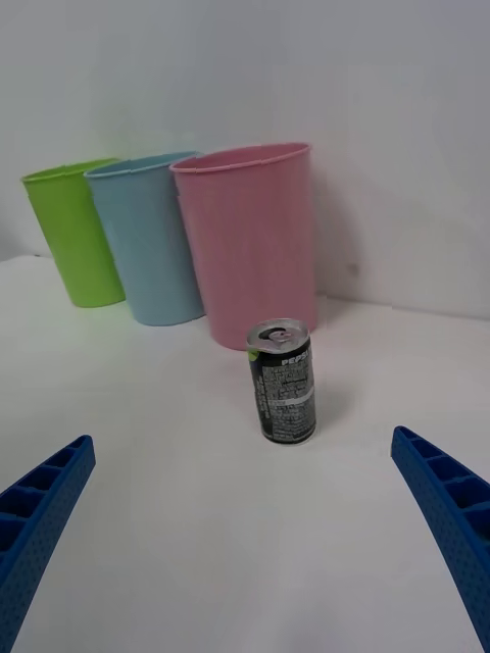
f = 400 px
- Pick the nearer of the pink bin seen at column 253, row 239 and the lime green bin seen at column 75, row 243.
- Should be the pink bin.
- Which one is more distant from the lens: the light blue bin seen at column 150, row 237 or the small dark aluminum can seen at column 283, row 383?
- The light blue bin, I'd say.
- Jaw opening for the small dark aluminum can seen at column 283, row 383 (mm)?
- Around 50 millimeters, I'd say.
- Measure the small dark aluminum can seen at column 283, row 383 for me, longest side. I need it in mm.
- That's around 111 millimeters.
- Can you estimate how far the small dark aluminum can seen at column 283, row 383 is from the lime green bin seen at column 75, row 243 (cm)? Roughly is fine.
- Roughly 47 centimeters in a straight line.
